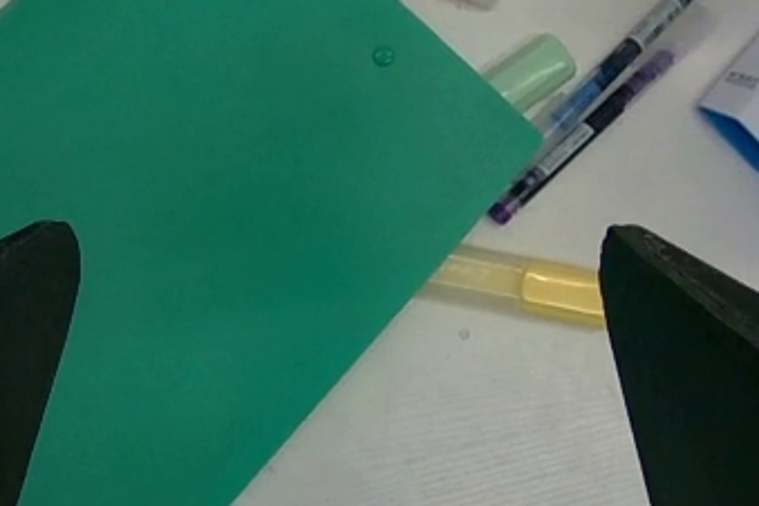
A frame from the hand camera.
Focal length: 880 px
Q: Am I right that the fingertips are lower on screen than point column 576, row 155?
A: Yes
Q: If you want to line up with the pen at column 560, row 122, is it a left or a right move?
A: Right
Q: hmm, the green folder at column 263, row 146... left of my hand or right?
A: Left
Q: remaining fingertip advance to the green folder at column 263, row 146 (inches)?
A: About 5.5 in
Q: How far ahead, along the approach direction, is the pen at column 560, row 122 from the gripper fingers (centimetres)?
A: About 16.7 cm
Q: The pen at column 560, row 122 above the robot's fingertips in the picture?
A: Yes
